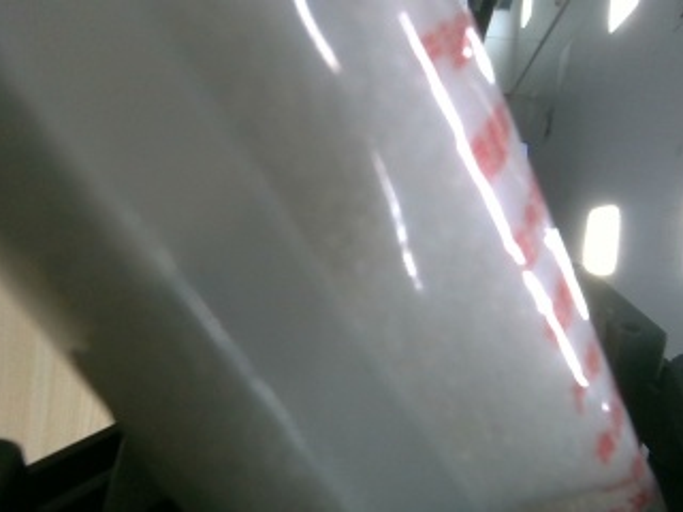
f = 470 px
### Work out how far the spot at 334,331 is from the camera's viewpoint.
approx. 56 millimetres

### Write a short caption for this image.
A shiny, pale wrapped object with red markings fills a close-up view.

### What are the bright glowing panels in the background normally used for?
Lighting a room

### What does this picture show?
A blurry close-up shows a glossy whitish object with red markings along one side, with dark gripper parts at the edges, a bit of light wood-look surface at the lower left and bright lights in the background.

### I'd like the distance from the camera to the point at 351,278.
approx. 55 millimetres

